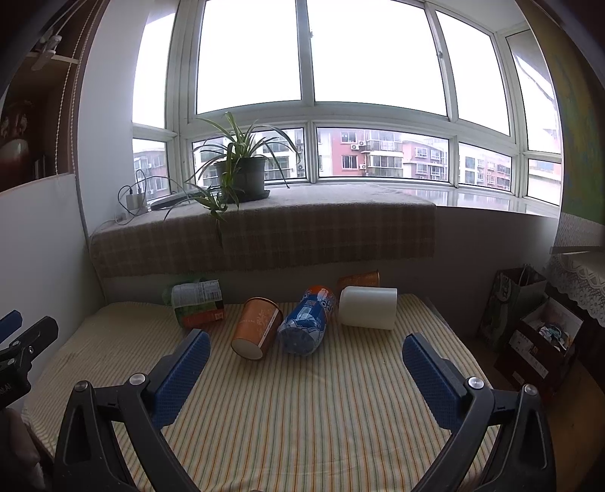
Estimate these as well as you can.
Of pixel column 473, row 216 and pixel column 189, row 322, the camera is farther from pixel column 473, row 216.
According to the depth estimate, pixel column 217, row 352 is 14 inches from the camera.
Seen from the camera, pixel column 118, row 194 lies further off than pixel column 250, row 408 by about 13 inches.
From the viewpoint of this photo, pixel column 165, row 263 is 20 inches away.
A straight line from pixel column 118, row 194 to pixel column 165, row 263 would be 15 inches long.
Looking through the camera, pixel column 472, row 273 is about 22 inches away.
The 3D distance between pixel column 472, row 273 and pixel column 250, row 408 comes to 26 inches.
